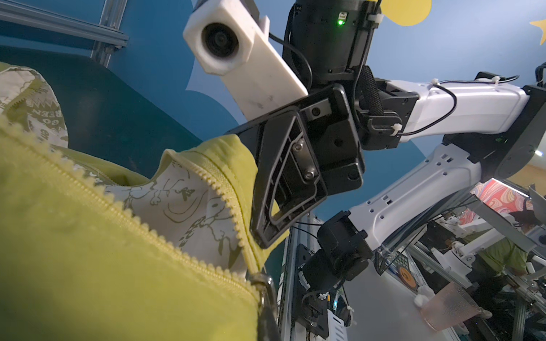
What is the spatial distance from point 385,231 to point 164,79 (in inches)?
25.64

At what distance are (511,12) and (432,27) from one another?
0.156m

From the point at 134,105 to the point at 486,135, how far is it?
697mm

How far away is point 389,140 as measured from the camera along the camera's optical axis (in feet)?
0.878

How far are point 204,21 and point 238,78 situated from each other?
0.038 metres

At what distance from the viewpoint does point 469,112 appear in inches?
12.35

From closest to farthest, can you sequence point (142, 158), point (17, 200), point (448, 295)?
point (17, 200) → point (142, 158) → point (448, 295)

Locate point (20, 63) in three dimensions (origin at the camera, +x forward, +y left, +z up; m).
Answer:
(0.440, 0.488, 0.195)

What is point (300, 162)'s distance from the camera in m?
0.166

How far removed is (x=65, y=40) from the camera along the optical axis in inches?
22.19

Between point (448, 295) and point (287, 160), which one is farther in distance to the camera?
point (448, 295)

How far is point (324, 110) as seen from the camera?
0.173m

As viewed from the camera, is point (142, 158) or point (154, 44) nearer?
point (142, 158)

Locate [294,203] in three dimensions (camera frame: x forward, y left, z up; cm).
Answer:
(15.8, -1.3, -2.0)

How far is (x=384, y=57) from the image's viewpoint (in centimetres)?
62.7

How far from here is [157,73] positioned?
0.672 meters

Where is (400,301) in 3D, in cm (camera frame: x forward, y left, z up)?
(67.1, -34.3, -33.1)

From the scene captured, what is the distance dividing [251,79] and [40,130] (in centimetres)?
35.1

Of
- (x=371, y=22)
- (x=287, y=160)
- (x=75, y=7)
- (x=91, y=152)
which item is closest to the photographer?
(x=287, y=160)

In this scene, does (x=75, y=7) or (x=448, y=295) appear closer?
(x=75, y=7)

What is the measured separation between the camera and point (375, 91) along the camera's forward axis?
24.1cm

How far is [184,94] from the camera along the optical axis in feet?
2.238

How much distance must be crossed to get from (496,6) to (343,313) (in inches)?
27.77
